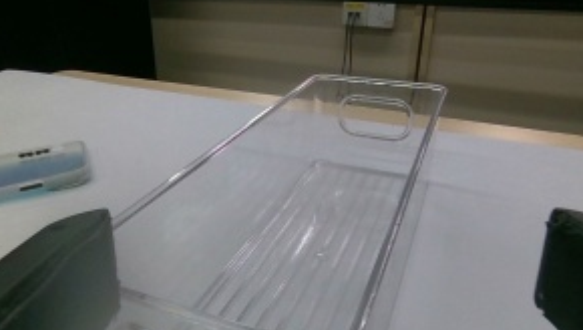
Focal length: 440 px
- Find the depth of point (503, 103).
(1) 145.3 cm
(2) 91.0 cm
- 1
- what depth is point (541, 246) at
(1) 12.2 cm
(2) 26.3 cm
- 2
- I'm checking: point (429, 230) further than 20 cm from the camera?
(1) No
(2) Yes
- 2
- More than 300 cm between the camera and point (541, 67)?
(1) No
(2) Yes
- 1
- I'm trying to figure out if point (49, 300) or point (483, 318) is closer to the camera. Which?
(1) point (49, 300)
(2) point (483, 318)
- 1
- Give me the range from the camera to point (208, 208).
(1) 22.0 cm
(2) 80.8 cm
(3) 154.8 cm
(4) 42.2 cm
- 1
